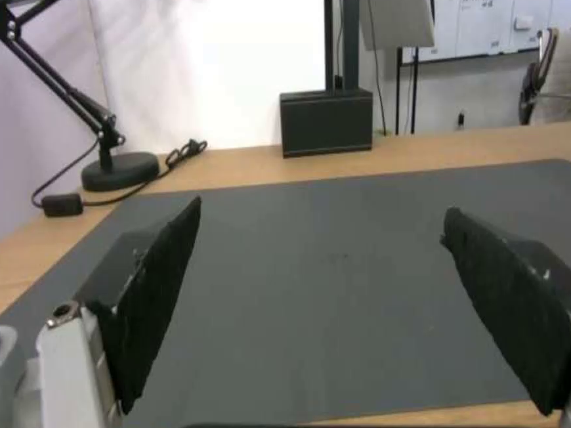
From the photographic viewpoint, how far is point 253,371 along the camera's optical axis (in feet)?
0.83

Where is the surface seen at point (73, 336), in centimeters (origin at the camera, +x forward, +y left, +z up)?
(7.1, 4.7, -2.0)

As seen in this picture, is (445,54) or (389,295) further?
(445,54)

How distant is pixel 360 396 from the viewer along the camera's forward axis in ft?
0.75

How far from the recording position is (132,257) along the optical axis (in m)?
0.09

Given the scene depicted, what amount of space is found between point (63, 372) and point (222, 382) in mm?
195

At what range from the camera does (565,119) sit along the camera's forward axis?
1.79 metres

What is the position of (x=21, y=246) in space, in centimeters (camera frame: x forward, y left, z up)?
(45.6, 37.0, -3.4)

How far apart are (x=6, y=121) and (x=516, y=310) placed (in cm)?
100.2

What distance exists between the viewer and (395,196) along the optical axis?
0.48 m

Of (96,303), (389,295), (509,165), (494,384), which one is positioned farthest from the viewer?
(509,165)

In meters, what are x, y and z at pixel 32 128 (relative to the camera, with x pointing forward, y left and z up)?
(0.773, 0.601, 0.153)

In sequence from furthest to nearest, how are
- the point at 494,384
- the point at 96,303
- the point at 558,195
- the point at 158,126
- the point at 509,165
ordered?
1. the point at 158,126
2. the point at 509,165
3. the point at 558,195
4. the point at 494,384
5. the point at 96,303

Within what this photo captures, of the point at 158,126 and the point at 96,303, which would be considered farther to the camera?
the point at 158,126

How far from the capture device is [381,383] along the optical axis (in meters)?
0.23

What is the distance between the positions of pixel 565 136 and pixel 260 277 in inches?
29.83

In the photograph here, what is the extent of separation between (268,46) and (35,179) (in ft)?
2.05

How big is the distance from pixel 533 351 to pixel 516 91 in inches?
140.66

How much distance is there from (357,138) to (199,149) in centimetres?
38.2

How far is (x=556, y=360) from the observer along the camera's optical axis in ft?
0.25

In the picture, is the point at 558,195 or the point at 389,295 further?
the point at 558,195

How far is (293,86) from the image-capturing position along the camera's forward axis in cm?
77.9

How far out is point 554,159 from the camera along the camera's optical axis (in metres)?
0.57
